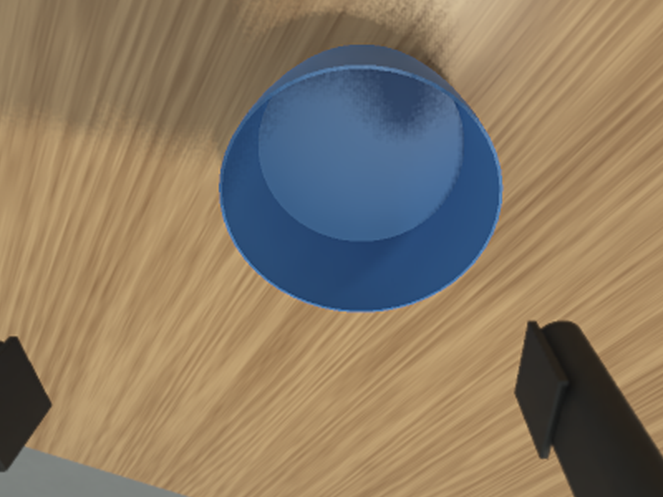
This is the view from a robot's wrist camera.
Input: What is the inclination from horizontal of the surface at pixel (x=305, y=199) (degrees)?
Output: 0
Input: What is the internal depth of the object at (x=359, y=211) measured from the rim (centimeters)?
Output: 4.4
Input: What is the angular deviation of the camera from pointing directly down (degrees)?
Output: 36
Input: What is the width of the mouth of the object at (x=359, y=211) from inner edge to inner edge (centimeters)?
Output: 9.9
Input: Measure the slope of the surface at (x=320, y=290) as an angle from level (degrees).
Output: 86
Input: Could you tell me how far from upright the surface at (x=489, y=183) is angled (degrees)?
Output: 5
